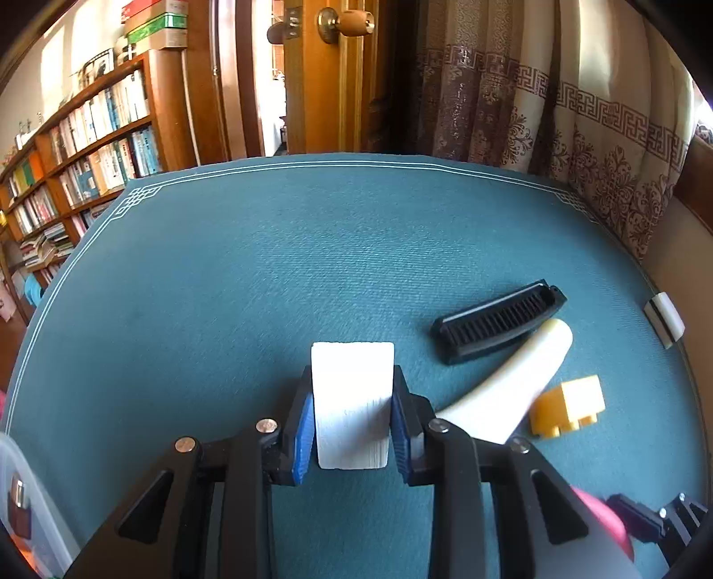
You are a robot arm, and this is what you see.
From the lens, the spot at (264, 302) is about 163 mm away.
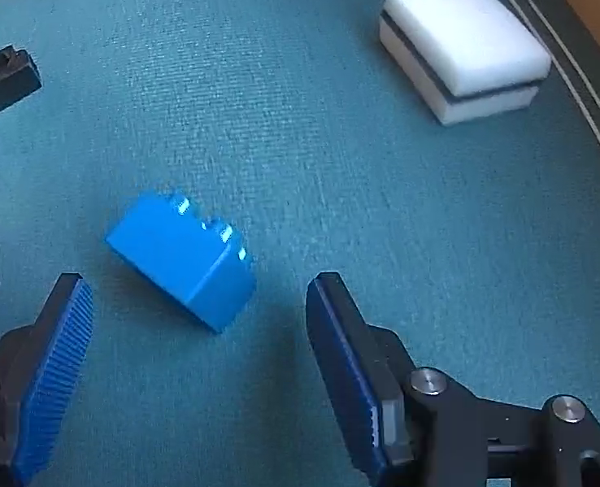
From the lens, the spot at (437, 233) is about 158 mm away.
